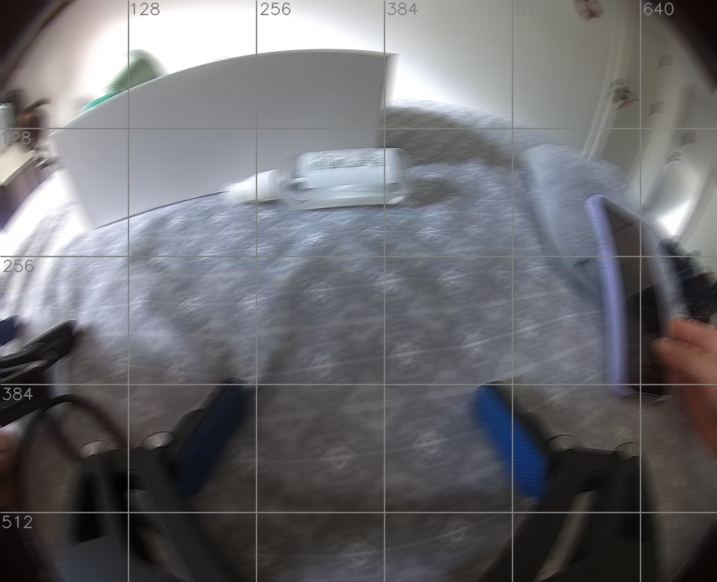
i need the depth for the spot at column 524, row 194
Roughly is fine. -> Roughly 234 mm from the viewpoint.
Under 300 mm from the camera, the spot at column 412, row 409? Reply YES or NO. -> YES
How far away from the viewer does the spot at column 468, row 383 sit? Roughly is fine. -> It's 115 mm away.
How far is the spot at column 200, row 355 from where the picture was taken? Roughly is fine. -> Its depth is about 116 mm.
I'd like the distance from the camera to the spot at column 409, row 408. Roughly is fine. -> 108 mm.
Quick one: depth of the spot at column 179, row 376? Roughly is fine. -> Maybe 108 mm.
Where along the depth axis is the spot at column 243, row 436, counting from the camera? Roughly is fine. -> It's 96 mm away.
